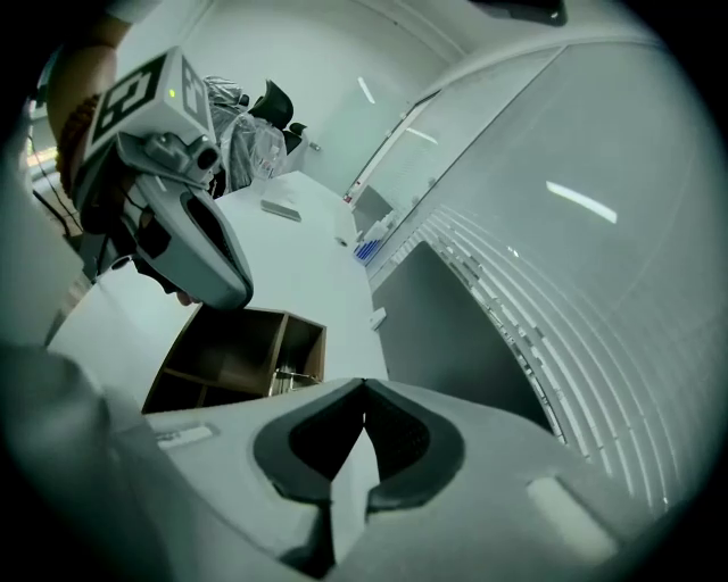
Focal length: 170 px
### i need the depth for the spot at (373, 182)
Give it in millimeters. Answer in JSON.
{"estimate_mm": 1197}

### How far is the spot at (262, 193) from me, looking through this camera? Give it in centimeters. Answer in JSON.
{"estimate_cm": 61.5}

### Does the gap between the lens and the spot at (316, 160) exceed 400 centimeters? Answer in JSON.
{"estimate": false}

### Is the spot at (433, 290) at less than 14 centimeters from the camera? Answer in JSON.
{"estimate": false}

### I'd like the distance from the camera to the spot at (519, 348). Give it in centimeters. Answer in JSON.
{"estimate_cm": 20.4}

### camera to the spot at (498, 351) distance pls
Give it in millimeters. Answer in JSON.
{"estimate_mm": 198}

